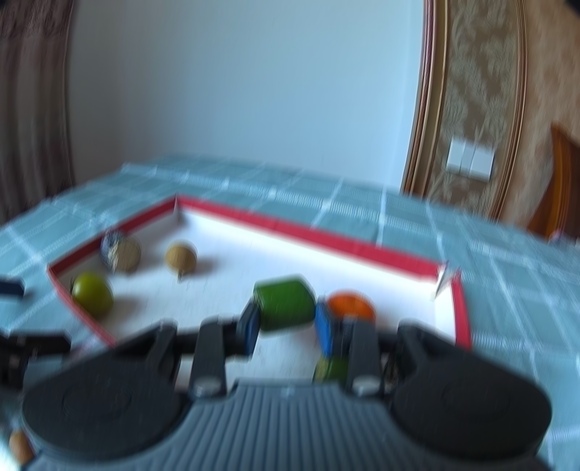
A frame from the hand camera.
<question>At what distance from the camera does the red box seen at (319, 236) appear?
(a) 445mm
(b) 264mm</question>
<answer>b</answer>
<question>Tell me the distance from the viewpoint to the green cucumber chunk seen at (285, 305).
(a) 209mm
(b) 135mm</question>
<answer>b</answer>
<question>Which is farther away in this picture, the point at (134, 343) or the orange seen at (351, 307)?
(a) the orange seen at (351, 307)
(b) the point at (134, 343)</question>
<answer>a</answer>
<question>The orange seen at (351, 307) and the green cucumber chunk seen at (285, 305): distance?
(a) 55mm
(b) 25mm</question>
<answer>a</answer>
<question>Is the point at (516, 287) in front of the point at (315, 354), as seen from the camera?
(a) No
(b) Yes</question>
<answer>a</answer>
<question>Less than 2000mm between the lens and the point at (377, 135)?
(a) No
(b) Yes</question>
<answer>b</answer>
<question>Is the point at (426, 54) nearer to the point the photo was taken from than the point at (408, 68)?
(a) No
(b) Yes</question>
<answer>b</answer>
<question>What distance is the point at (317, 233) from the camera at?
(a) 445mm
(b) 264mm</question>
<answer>b</answer>
